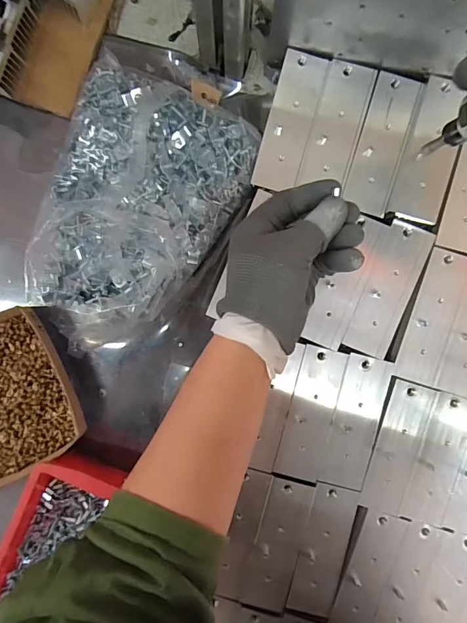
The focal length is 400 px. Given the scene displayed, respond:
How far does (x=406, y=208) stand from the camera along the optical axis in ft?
1.190

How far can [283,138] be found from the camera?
0.362 meters

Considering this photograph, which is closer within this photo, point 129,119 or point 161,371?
point 129,119

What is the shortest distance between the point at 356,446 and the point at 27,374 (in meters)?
0.314

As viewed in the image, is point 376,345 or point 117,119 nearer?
point 117,119

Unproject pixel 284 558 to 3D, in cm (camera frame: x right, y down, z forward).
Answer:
(4.8, 23.5, 38.3)

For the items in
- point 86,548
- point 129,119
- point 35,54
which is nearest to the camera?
point 86,548

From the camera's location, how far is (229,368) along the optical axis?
272mm

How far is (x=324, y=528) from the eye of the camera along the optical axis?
1.250ft

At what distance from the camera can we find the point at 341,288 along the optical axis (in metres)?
0.372

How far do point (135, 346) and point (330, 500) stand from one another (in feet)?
0.782

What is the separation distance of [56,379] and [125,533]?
17.3 centimetres

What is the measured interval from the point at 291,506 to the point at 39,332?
0.930ft

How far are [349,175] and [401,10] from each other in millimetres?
121

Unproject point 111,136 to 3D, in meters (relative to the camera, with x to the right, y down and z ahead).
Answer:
(-0.105, -0.151, 0.347)

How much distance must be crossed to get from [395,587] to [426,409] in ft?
0.566

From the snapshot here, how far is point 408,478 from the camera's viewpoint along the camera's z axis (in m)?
0.380

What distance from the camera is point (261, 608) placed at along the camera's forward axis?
385 mm

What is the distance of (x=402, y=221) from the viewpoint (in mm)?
369

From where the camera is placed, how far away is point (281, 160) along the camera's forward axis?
363mm

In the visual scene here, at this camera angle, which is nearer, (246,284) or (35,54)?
(246,284)

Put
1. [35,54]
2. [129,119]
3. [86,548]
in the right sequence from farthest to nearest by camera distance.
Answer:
[35,54], [129,119], [86,548]

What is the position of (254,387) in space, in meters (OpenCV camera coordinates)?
(0.014, 0.052, 0.278)
